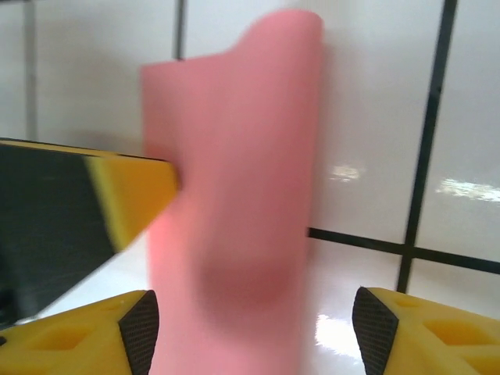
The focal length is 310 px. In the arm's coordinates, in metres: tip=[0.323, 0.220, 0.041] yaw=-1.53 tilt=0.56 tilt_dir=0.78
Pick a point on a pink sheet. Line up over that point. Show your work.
Pink sheet: at (231, 115)
Going straight down, the gripper lands at: (281, 278)
Error right in the picture ≈ -0.020 m
Error up in the picture ≈ 0.063 m
Picture right, in the arm's axes = (cos(yaw), sin(yaw)) = (cos(-1.53), sin(-1.53)) = (0.041, -0.999)
Picture up, in the arm's axes = (-sin(yaw), cos(yaw)) = (0.999, 0.041)
Move = error right × picture right + error up × picture up = -0.020 × (0.041, -0.999) + 0.063 × (0.999, 0.041) = (0.062, 0.023) m
New position = tip + move = (0.323, 0.220) + (0.062, 0.023) = (0.385, 0.243) m
Length of the move = √(0.062² + 0.023²) = 0.066 m
Lined up before moving (within 0.02 m)? 0.066 ≥ 0.02, so no
